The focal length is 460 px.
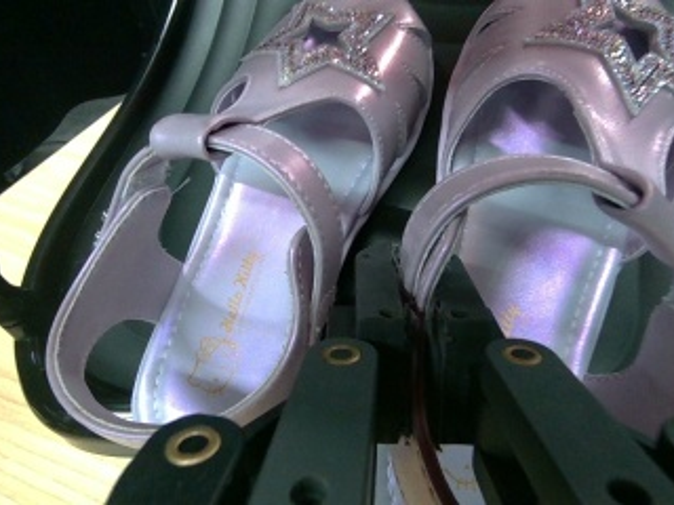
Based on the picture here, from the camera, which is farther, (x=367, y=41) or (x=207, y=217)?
(x=207, y=217)

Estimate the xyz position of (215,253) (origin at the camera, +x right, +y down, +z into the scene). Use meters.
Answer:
(-0.041, 0.000, 0.157)

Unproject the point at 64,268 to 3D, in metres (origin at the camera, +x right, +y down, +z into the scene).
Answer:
(-0.114, 0.007, 0.196)

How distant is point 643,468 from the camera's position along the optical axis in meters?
0.048

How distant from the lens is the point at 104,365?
182 mm

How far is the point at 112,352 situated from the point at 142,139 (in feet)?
0.306

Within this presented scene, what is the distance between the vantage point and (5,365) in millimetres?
311

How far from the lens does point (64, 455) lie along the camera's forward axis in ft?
0.870

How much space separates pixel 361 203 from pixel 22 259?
1.126 ft

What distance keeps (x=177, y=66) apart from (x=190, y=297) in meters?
0.121

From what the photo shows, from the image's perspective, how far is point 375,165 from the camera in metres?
0.142

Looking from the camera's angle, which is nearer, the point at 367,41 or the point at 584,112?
the point at 584,112

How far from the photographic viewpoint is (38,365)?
17.8 centimetres

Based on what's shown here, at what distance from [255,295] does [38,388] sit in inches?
3.73

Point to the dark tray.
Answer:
[76, 261]

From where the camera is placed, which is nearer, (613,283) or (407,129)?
(613,283)

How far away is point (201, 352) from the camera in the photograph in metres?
0.146

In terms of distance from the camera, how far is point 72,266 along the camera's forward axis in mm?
197
